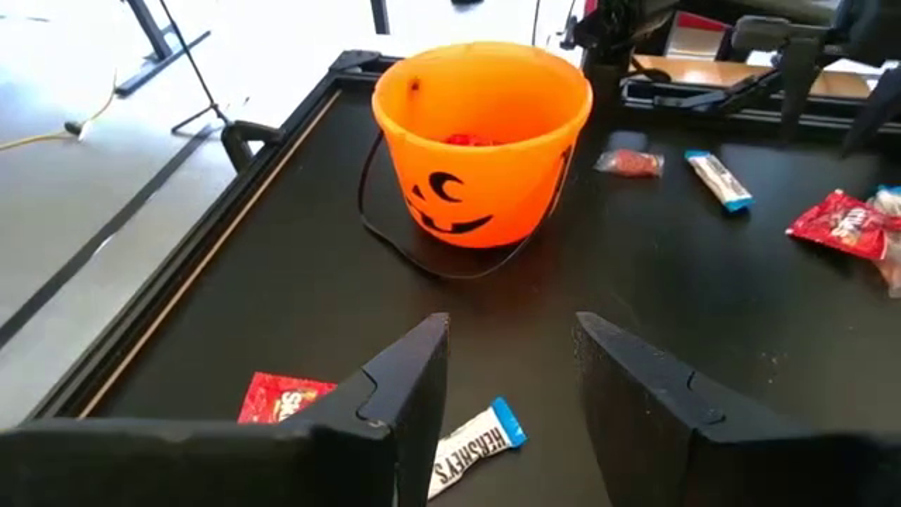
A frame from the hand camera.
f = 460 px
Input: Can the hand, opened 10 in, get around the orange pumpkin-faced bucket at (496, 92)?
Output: yep
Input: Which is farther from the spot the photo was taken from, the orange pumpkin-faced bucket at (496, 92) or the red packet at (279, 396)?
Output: the orange pumpkin-faced bucket
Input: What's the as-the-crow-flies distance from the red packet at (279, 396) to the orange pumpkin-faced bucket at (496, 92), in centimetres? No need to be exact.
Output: approximately 33 cm
